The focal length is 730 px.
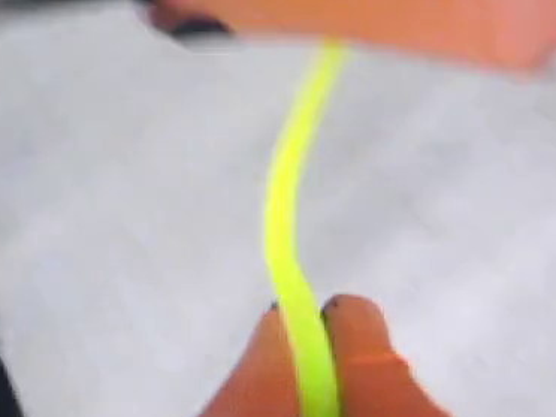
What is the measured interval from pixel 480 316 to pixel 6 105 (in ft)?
1.409

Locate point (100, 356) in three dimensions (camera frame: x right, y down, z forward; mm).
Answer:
(-98, 82, 427)

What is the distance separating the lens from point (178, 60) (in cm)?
54.7

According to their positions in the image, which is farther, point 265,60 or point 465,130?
point 265,60

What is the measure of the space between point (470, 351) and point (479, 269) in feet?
0.136

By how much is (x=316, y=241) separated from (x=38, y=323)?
0.591 feet

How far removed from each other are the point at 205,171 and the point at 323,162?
0.082 m

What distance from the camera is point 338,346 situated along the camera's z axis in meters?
0.099

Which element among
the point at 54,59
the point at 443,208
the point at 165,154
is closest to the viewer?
the point at 443,208

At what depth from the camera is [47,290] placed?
1.552 feet

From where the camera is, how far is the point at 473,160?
0.390m

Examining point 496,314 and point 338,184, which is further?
point 338,184

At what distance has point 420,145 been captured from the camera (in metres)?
0.410

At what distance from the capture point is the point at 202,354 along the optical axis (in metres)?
0.399

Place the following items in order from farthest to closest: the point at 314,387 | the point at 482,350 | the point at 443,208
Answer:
1. the point at 443,208
2. the point at 482,350
3. the point at 314,387

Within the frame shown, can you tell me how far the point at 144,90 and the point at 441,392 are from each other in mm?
319

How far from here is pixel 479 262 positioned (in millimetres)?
358

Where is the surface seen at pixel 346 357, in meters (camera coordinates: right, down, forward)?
(0.009, 0.019, 0.095)

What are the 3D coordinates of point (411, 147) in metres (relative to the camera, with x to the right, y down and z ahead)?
(0.076, -0.035, 0.412)

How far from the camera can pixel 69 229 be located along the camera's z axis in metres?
0.495

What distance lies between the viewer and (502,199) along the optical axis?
1.213 ft

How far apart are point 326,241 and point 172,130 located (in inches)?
6.30

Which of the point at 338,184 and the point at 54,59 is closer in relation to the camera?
the point at 338,184
